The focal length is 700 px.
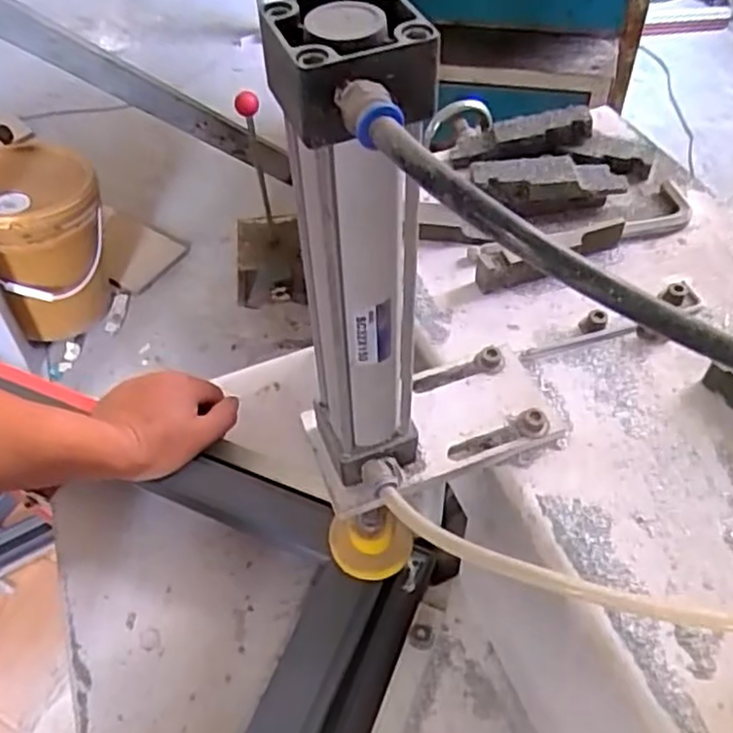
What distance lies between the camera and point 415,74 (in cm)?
20.6

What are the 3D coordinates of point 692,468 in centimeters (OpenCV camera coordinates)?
(18.0, 5.6, 39.5)

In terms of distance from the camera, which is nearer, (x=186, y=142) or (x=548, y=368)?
(x=548, y=368)

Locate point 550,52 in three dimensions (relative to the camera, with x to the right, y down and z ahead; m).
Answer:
(0.298, -0.509, 1.115)

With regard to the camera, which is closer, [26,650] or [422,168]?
[422,168]

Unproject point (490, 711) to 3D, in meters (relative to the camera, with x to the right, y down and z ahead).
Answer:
(0.087, 0.242, 0.507)

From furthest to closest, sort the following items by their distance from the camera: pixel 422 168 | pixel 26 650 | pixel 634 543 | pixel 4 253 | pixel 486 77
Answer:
1. pixel 4 253
2. pixel 26 650
3. pixel 486 77
4. pixel 634 543
5. pixel 422 168

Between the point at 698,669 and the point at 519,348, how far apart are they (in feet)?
0.646

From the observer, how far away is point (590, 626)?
34.9 centimetres

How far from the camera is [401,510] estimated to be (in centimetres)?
35.7

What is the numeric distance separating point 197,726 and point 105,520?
192 mm

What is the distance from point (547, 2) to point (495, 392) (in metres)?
0.875

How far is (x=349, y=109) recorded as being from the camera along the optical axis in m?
0.197

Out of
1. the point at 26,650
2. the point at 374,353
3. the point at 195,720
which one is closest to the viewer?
the point at 374,353

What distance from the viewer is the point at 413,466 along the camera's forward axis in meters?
0.387

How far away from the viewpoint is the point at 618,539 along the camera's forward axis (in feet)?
1.216

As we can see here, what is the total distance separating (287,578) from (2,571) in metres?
1.016

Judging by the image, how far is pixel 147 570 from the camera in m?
0.575

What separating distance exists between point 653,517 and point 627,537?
19 millimetres

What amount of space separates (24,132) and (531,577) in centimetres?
258.2

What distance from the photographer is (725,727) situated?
0.318 meters

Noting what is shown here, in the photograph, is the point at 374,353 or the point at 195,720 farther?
the point at 195,720

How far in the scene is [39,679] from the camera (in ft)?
4.102
